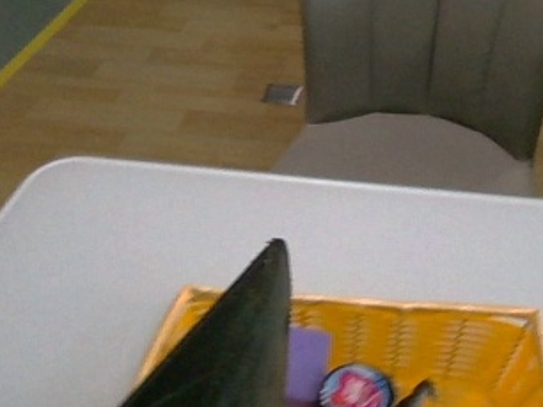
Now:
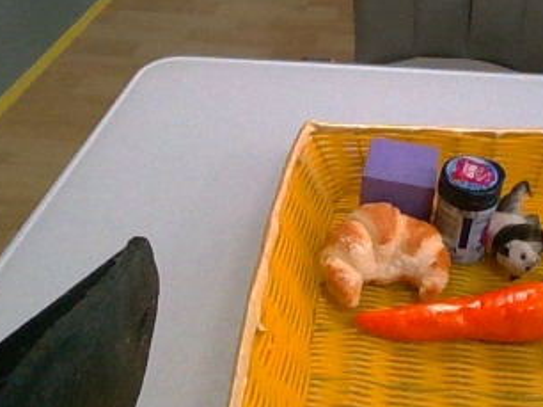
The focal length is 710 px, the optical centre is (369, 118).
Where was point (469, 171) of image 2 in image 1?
[352, 392]
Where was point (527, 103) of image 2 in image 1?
[462, 229]
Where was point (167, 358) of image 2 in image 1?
out of view
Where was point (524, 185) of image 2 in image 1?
[427, 386]
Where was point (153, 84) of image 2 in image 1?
[42, 193]
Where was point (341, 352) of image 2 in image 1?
out of view
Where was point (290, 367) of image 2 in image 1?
out of view
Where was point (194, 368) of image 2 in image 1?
out of view
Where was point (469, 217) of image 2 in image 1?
out of view
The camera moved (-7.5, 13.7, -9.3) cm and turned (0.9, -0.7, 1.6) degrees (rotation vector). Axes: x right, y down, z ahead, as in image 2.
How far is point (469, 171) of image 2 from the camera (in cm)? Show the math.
Same point in image 1: (352, 392)
Lens distortion: small
Without the rotation = (352, 392) rotated by (-0.9, 0.7, -1.6) degrees = (368, 405)
Shift in y = 405 - 171 = 234 px
Pixels from centre = 405 - 118 = 287 px
Depth = (focal length × move down - pixels from centre × move ahead) / shift = (710 × 13.7 - 287 × (-9.3)) / 234 = (9727 - (-2669.1)) / 234 = 12396.1 / 234 = 53.0 cm
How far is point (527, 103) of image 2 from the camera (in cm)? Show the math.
Same point in image 1: (462, 229)
Lens distortion: small
Without the rotation = (462, 229) rotated by (-0.9, 0.7, -1.6) degrees = (474, 238)
Shift in y = 238 - 103 = 135 px
Pixels from centre = 238 - 118 = 120 px
Depth = (focal length × move down - pixels from centre × move ahead) / shift = (710 × 13.7 - 120 × (-9.3)) / 135 = (9727 - (-1116)) / 135 = 10843 / 135 = 80.3 cm
